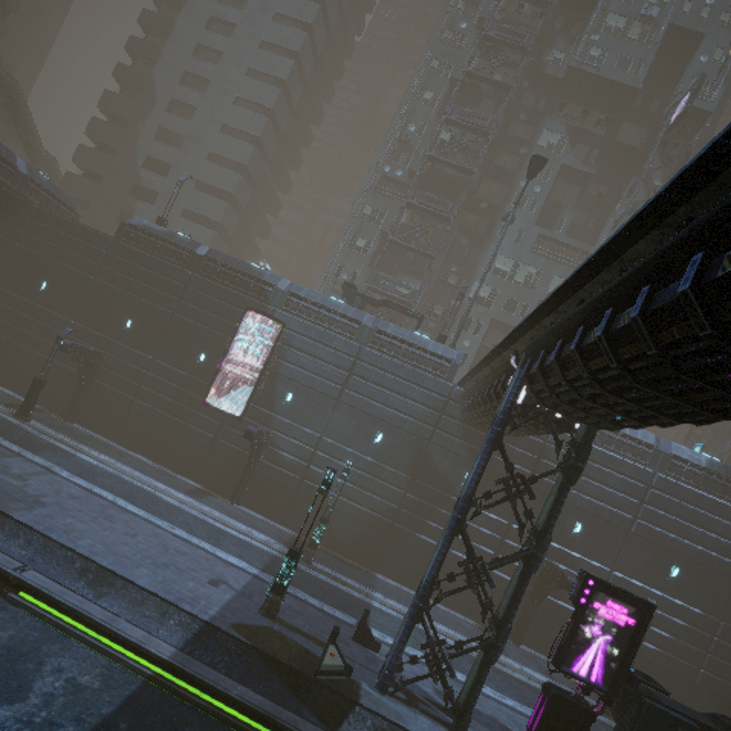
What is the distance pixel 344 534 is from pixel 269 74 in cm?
4392

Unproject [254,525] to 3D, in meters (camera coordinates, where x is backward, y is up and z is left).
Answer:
(-26.06, -8.92, 6.17)

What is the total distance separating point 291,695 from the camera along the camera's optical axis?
13167 millimetres

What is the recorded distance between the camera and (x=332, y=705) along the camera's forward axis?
13.2m

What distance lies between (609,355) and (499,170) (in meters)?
41.0

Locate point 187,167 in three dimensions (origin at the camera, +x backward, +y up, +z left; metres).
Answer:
(-48.29, 18.91, 17.37)

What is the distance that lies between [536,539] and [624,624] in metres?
4.08

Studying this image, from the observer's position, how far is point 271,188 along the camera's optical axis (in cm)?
5508

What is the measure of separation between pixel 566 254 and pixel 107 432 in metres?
40.2

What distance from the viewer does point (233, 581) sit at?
1755cm

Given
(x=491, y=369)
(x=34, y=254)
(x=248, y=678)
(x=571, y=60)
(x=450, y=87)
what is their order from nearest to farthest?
1. (x=248, y=678)
2. (x=491, y=369)
3. (x=34, y=254)
4. (x=571, y=60)
5. (x=450, y=87)

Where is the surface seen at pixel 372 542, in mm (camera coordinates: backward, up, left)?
(-28214, -10546, -365)

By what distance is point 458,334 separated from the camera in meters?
32.9

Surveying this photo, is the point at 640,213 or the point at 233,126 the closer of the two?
the point at 640,213

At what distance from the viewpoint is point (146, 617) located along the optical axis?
1369 cm

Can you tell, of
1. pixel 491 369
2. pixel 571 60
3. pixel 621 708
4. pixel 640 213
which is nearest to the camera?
pixel 640 213

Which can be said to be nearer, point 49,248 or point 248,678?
point 248,678

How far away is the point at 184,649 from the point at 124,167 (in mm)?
48382

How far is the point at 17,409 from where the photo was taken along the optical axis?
2739cm

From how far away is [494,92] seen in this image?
1814 inches

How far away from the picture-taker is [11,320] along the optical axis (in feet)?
103

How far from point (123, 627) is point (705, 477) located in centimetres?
3040

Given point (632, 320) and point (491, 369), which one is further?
point (491, 369)
